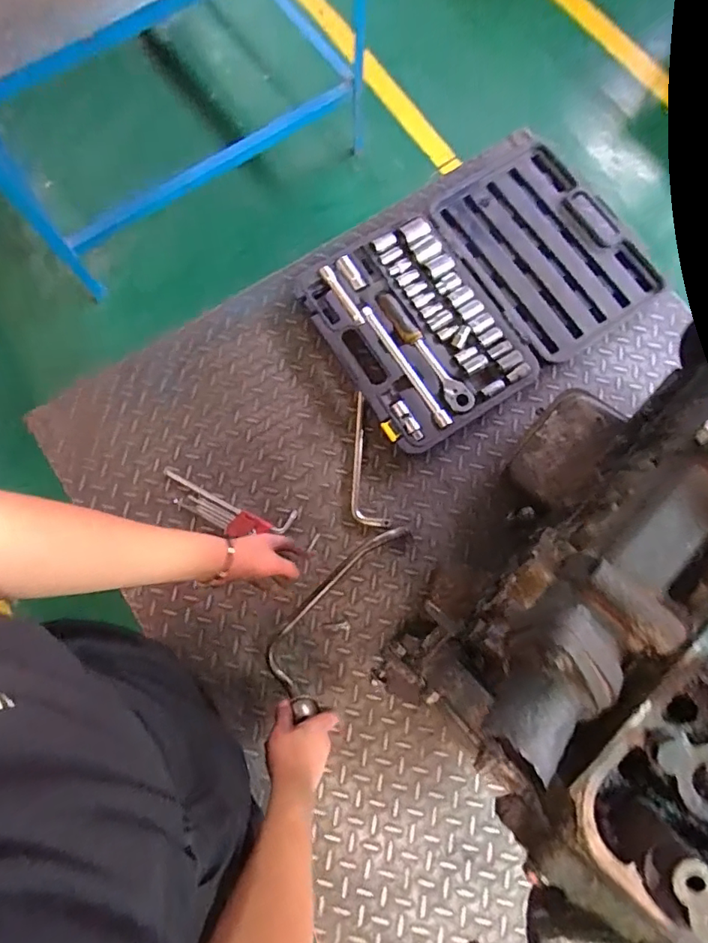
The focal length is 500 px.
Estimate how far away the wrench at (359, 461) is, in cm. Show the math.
Edge pixels: (358, 392), (387, 530)
True span across the line of sight ≈ 23.3 cm
Span in pixels = sqrt((387 - 358)^2 + (530 - 392)^2) = 141 px
Distance from the camera = focal length * true span / span in pixels = 500 * 23.3 / 141 = 82.6 cm
